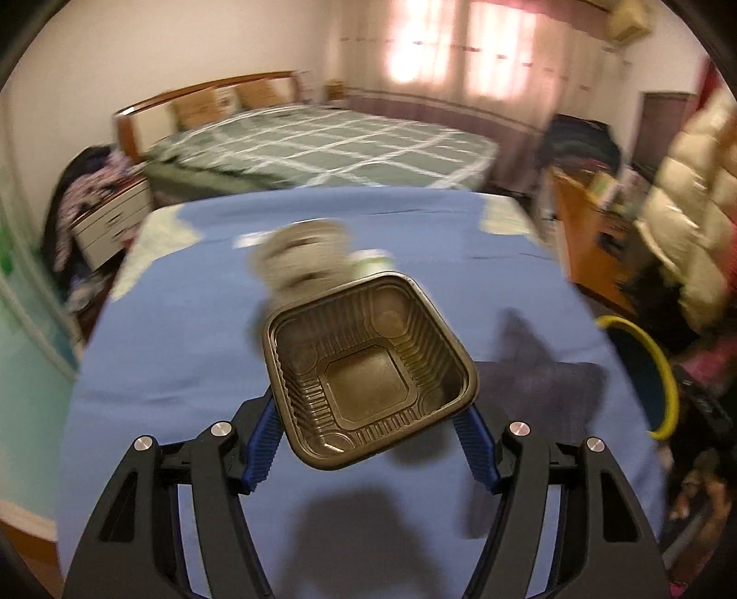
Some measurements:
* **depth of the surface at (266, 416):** 0.08 m.
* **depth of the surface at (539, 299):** 0.29 m.
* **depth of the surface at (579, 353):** 0.24 m.
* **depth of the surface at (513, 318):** 0.27 m.
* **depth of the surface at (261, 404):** 0.09 m.
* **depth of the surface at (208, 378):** 0.20 m.
